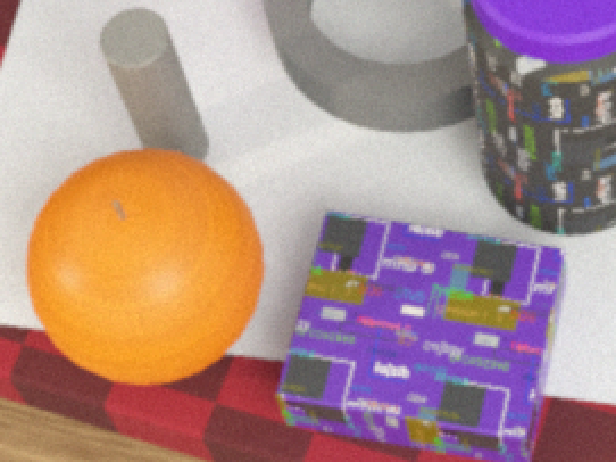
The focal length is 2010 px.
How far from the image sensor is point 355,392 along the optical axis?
2.206 feet

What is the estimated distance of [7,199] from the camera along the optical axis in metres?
0.756

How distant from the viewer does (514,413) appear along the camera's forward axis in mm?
662

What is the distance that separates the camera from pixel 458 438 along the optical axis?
0.671 meters

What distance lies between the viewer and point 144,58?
0.682m

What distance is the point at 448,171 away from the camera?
28.98 inches

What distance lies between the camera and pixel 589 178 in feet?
2.208

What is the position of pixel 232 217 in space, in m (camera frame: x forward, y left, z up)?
(0.673, 0.025, 0.005)

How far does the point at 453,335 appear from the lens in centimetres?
67.7

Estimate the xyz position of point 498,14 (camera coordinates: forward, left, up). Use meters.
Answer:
(0.606, -0.058, 0.065)

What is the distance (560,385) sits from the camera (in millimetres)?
694
